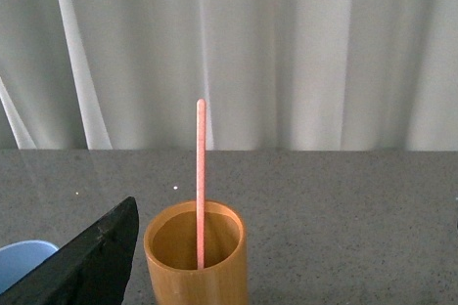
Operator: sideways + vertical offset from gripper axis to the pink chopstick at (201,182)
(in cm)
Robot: 5.8cm to the left, 14.2cm down
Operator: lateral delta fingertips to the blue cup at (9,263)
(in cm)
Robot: 22.2cm to the left
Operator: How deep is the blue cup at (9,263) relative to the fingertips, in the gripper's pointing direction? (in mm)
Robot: 148mm
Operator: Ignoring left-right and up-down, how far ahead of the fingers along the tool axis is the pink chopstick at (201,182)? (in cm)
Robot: 18.6cm
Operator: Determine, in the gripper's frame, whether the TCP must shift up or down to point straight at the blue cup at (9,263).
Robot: down
